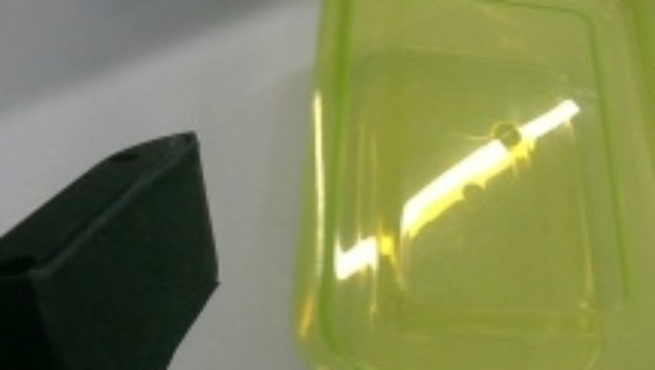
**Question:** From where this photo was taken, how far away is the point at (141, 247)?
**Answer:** Looks like 8.6 cm.

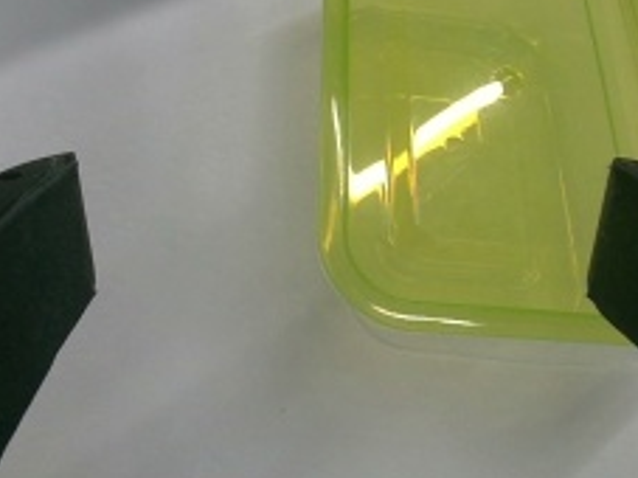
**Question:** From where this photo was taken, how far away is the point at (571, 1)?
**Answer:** Looks like 19.3 cm.

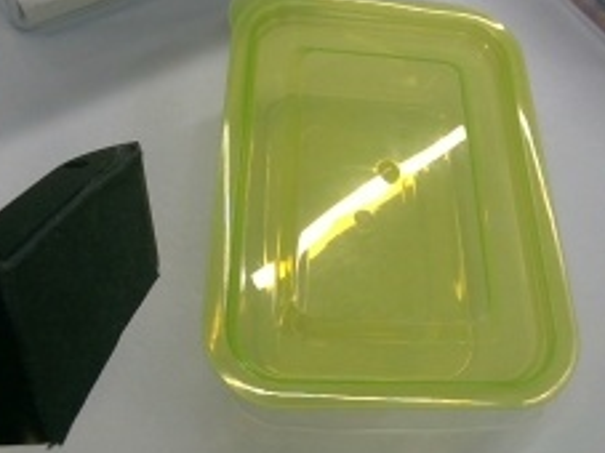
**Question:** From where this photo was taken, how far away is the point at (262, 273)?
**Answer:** Looks like 17.4 cm.

